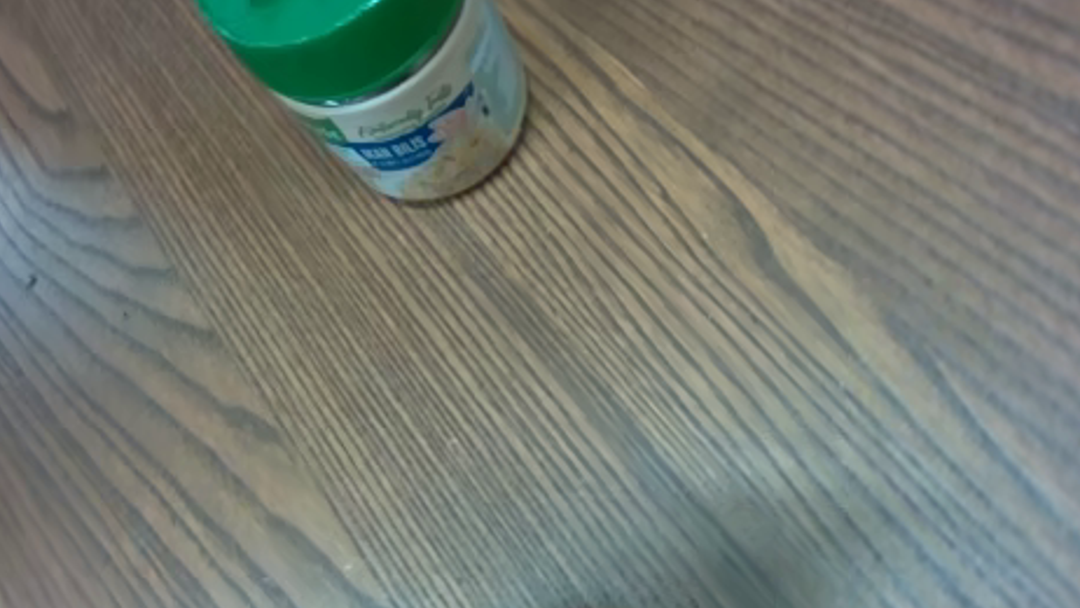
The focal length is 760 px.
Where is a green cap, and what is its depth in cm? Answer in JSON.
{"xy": [328, 38], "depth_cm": 17.6}
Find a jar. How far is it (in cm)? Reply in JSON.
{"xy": [379, 52], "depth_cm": 18.4}
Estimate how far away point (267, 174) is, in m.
0.278
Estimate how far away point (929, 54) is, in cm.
22.2
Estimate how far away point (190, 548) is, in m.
0.252
